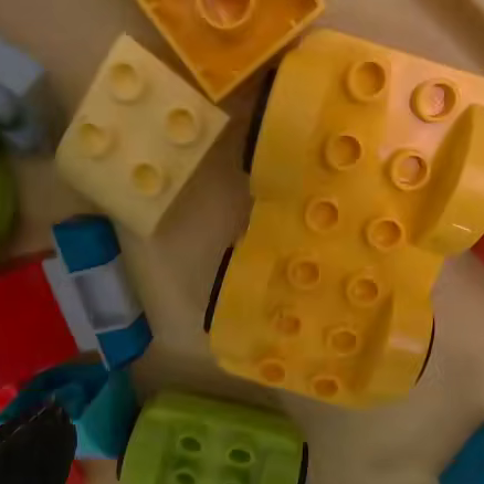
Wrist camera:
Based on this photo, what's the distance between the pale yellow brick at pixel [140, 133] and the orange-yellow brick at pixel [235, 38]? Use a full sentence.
The pale yellow brick at pixel [140, 133] and the orange-yellow brick at pixel [235, 38] are 3.3 centimeters apart.

